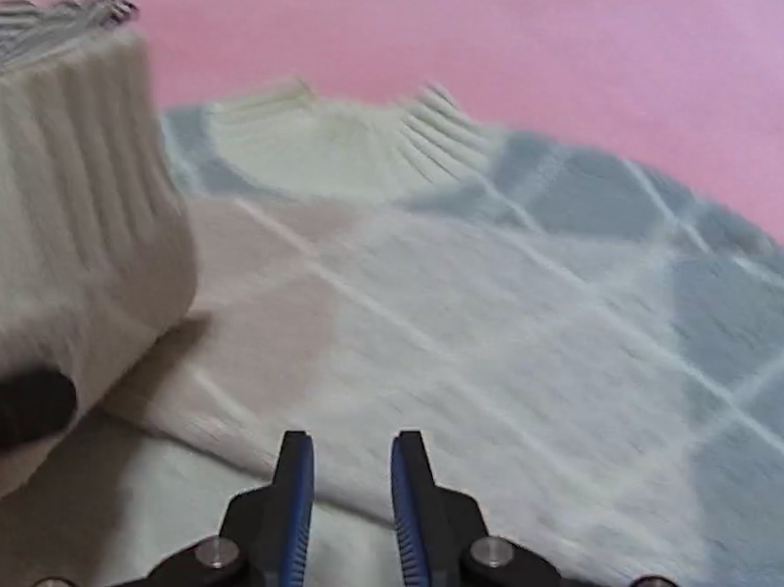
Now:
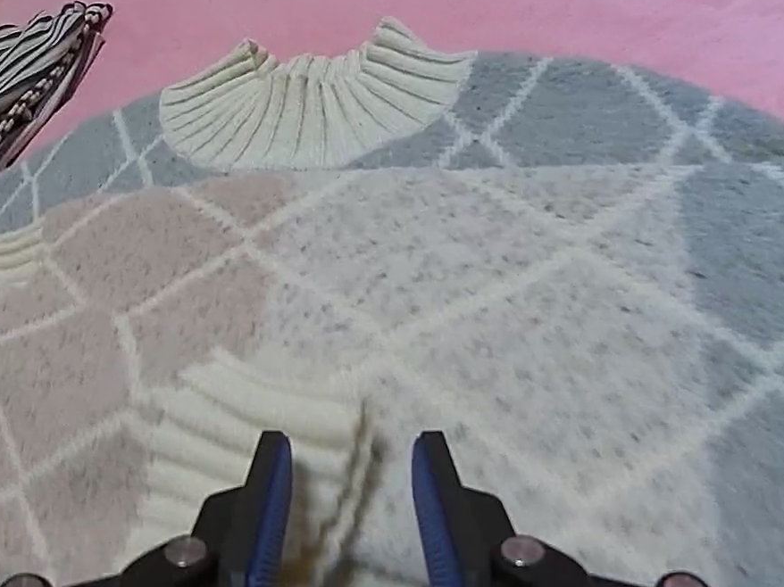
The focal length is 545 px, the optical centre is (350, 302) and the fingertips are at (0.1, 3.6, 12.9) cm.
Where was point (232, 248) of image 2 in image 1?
[300, 264]
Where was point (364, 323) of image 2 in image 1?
[423, 339]
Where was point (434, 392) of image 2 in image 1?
[486, 401]
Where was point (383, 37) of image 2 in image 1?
[426, 97]
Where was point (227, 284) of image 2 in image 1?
[296, 294]
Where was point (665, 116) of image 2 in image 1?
[660, 206]
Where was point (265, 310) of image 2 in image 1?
[334, 321]
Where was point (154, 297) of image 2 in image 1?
[221, 297]
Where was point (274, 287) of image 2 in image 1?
[341, 302]
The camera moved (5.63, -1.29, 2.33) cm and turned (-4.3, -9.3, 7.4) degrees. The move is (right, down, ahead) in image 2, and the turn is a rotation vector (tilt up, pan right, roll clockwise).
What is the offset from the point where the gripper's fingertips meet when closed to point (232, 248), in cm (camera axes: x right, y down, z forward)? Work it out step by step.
Same point in image 1: (300, 264)
Lens distortion: small
Corrected for the turn = (300, 264) rotated by (4.3, 9.3, -7.4) degrees = (381, 224)
Disparity in x = 381 − 232 = 149 px
Pixels from centre = 381 − 350 = 31 px
Depth = (focal length × move right − pixels from centre × move ahead) / disparity = (545 × 5.63 − 31 × 2.33) / 149 = (3068.35 − 72.23) / 149 = 2996.12 / 149 = 20.1 cm
Right of the camera = (x − centre x) × depth / focal length = (232 − 350) × 20.1 / 545 = -4.4 cm
Down from the camera = (y − centre y) × depth / focal length = (248 − 302) × 20.1 / 545 = -2.0 cm
From the fingertips = (right, down, depth) − fingertips = (-4.4, -2.0, 20.1) − (0.1, 3.6, 12.9) = (-4.5, -5.6, 7.2) cm
Between the fingers? no
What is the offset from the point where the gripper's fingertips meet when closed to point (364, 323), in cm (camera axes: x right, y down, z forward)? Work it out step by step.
Same point in image 1: (423, 339)
Lens distortion: small
Corrected for the turn = (423, 339) rotated by (4.3, 9.3, -7.4) degrees = (517, 283)
Disparity in x = 517 − 364 = 153 px
Pixels from centre = 517 − 350 = 167 px
Depth = (focal length × move right − pixels from centre × move ahead) / disparity = (545 × 5.63 − 167 × 2.33) / 153 = (3068.35 − 389.11) / 153 = 2679.24 / 153 = 17.5 cm
Right of the camera = (x − centre x) × depth / focal length = (364 − 350) × 17.5 / 545 = 0.4 cm
Down from the camera = (y − centre y) × depth / focal length = (323 − 302) × 17.5 / 545 = 0.7 cm
From the fingertips = (right, down, depth) − fingertips = (0.4, 0.7, 17.5) − (0.1, 3.6, 12.9) = (0.3, -2.9, 4.6) cm
Between the fingers? no
